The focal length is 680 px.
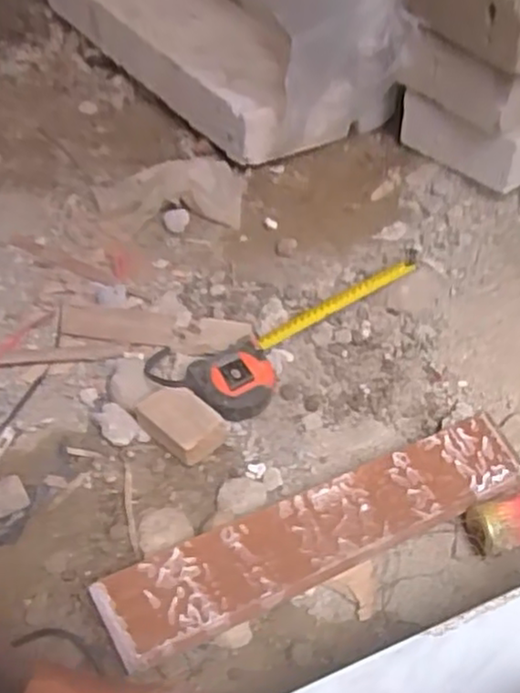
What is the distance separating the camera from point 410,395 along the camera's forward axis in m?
0.848

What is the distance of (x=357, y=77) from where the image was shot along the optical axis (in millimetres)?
1106

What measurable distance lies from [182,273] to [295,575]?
1.610 ft

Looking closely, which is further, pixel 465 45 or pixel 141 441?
pixel 465 45

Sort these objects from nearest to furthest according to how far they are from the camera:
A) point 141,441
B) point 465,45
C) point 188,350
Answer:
point 141,441, point 188,350, point 465,45

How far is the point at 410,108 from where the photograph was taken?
3.687 ft

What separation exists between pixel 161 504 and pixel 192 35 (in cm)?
82.6

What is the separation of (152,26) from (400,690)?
1.112m

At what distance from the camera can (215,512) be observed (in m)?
0.716

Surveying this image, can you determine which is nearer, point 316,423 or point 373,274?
point 316,423

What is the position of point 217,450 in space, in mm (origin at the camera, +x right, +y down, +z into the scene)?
(-48, 124, 783)

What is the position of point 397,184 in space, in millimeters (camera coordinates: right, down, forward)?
(207, -221, 1104)

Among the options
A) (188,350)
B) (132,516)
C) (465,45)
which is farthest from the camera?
(465,45)

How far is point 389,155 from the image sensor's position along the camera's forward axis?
1.143m

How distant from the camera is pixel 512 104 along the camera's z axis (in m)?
0.991

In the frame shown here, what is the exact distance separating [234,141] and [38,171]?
312 millimetres

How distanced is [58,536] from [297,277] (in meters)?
0.475

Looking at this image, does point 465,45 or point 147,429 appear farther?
point 465,45

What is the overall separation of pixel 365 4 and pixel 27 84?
594 mm

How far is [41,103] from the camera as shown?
1.298 meters

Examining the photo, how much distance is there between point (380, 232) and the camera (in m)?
1.036

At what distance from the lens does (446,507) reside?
28.52 inches

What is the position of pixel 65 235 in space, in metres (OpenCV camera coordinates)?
(-0.271, -0.138, 1.063)
